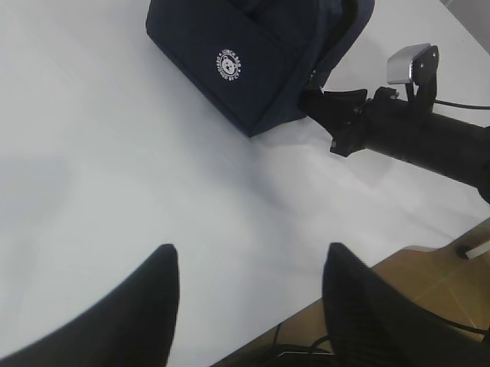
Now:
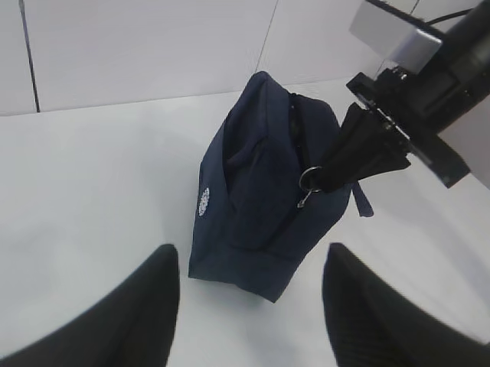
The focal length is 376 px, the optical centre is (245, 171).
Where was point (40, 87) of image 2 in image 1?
out of view
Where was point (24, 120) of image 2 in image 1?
out of view
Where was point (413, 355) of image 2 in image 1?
on the gripper
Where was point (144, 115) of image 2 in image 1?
out of view
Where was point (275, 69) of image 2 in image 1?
out of view
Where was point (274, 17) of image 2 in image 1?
out of view
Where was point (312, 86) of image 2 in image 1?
out of view
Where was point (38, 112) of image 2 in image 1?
out of view
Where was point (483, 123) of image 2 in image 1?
out of view
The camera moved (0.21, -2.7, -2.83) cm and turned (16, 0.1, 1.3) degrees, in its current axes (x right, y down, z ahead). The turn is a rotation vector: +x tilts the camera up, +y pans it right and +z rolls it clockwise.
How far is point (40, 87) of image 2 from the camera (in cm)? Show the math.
In image 1: out of view, so can't triangulate
Depth ~ 55.8 cm
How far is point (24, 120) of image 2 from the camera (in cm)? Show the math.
In image 1: out of view, so can't triangulate
Depth ~ 56.7 cm
